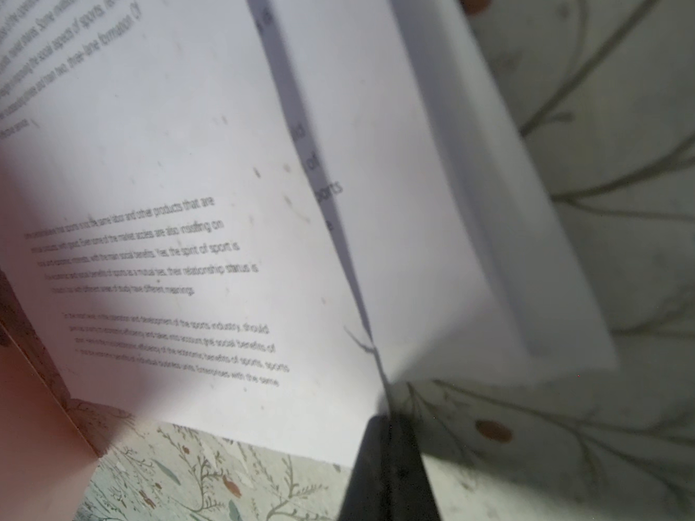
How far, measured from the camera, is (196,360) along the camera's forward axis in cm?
14.4

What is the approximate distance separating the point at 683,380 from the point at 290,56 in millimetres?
87

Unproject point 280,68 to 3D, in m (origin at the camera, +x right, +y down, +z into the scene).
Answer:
(-0.013, -0.035, 0.069)

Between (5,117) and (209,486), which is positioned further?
(209,486)

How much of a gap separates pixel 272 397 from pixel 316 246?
0.209 feet

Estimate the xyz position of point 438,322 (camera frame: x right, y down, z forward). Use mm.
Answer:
(20, 12, 74)

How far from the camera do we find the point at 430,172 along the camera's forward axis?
0.203 feet

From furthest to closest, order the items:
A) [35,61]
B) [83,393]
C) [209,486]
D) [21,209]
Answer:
[83,393] > [209,486] > [21,209] > [35,61]

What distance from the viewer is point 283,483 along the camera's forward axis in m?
0.15

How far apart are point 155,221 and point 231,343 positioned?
4.3 cm

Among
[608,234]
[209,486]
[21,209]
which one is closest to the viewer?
[608,234]

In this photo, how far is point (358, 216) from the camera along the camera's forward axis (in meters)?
0.07

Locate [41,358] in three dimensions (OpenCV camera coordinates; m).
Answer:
(-0.206, 0.061, 0.275)

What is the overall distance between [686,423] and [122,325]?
0.625 ft

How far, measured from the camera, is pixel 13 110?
138mm

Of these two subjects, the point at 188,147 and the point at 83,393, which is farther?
the point at 83,393

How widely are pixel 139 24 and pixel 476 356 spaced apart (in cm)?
10.4

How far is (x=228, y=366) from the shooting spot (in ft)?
0.43

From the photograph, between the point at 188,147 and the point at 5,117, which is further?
the point at 5,117

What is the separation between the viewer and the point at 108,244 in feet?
0.46

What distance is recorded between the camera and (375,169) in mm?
67

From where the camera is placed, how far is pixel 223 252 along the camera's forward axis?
10.5cm

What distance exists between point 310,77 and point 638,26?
0.172 feet
